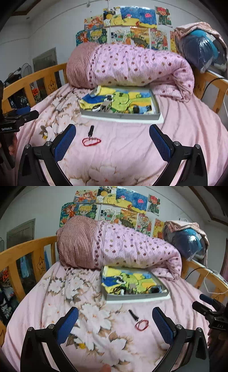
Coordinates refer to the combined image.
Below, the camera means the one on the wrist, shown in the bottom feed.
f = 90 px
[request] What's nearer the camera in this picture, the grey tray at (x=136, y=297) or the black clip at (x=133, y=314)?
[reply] The black clip
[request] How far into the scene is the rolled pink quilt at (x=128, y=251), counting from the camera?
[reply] ~47.7 centimetres
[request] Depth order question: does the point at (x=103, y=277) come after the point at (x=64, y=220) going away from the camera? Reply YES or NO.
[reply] NO
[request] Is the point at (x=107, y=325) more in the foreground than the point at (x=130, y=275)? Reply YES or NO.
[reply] YES
